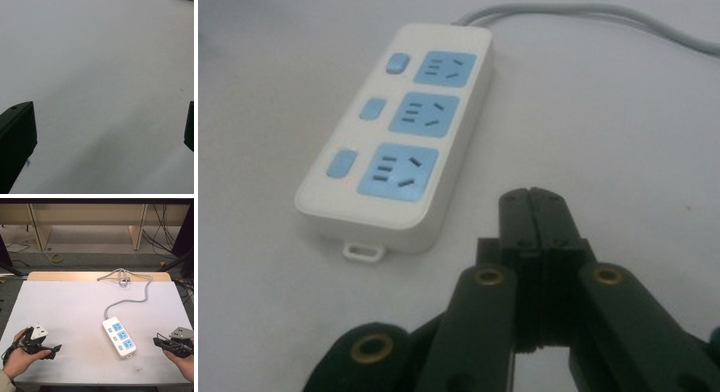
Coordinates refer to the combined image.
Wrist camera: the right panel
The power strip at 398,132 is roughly eight centimetres across.
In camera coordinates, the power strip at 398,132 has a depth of twenty centimetres.
